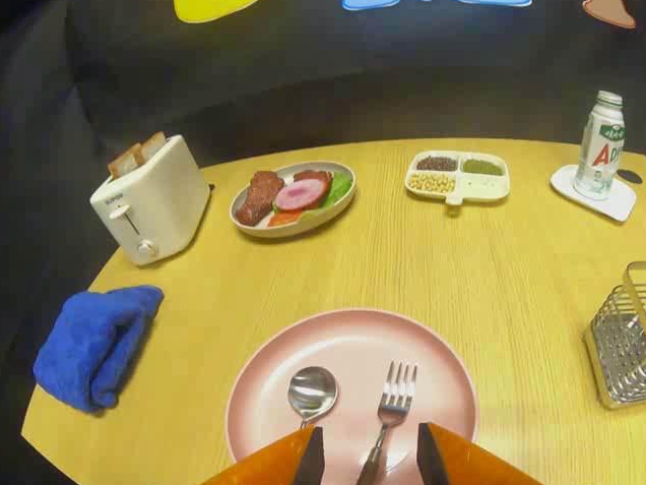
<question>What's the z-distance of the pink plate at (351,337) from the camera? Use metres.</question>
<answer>Maybe 0.291 m.</answer>
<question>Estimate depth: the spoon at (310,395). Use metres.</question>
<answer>The camera is 0.249 m from the spoon at (310,395).</answer>
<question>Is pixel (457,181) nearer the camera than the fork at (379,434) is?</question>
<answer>no</answer>
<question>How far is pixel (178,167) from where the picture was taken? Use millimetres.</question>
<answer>It's 480 mm away.</answer>
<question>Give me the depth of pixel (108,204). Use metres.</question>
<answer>0.392 m from the camera.</answer>
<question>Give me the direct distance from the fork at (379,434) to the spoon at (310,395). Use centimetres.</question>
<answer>Around 7.1 cm, point to point.</answer>
